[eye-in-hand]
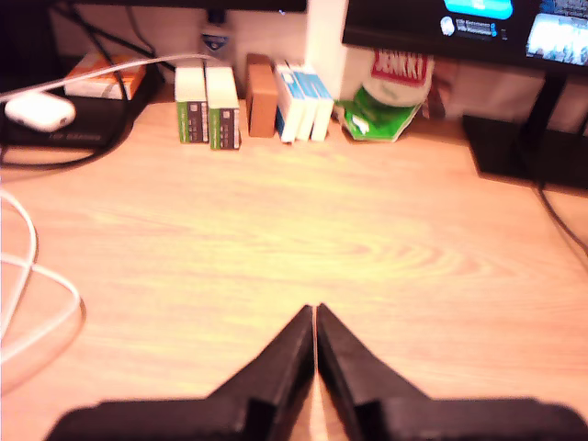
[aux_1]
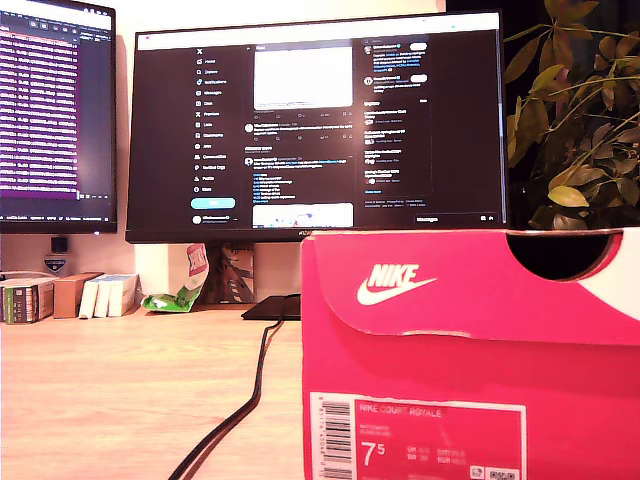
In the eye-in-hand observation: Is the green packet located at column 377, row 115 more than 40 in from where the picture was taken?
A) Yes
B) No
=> B)
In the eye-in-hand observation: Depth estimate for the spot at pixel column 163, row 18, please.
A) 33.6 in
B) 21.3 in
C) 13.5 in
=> B)
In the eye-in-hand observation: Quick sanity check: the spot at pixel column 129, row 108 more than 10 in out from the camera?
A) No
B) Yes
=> B)
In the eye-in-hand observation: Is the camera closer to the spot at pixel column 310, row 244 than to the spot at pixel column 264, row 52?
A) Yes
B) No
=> A)
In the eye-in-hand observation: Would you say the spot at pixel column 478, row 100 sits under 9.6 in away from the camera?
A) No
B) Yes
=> A)
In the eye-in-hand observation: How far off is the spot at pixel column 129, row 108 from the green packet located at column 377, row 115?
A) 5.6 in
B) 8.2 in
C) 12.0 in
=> C)
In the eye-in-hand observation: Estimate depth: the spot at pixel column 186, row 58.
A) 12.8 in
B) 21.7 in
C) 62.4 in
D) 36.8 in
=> B)
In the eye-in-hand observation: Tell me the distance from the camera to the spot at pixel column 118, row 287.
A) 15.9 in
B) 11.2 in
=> B)
